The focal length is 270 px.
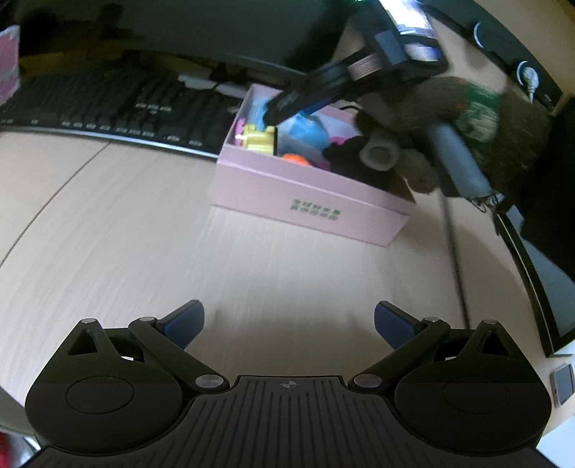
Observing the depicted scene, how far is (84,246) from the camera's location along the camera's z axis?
0.172 m

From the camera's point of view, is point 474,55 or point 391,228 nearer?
point 391,228

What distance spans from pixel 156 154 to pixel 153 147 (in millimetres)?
14

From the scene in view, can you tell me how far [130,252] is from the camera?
0.186 metres

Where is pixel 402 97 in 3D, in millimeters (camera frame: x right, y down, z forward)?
(79, -96, 156)

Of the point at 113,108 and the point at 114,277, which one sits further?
the point at 113,108

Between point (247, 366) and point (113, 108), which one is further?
point (113, 108)

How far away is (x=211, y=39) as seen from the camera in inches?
11.28

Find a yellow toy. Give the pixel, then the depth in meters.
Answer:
(261, 139), 0.247 meters

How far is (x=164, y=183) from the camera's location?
24.5cm

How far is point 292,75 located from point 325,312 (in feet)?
1.000

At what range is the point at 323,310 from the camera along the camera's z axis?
0.692 feet

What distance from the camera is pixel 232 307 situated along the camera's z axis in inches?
7.42

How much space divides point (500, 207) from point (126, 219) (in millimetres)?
706

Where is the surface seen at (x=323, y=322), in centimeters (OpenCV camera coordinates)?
(2.9, 6.9, 20.4)

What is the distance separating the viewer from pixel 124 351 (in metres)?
0.080

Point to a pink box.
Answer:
(309, 202)

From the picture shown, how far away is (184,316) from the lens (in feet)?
0.360

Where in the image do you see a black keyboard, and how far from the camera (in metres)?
(119, 104), 0.257 metres

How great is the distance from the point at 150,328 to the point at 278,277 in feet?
0.464
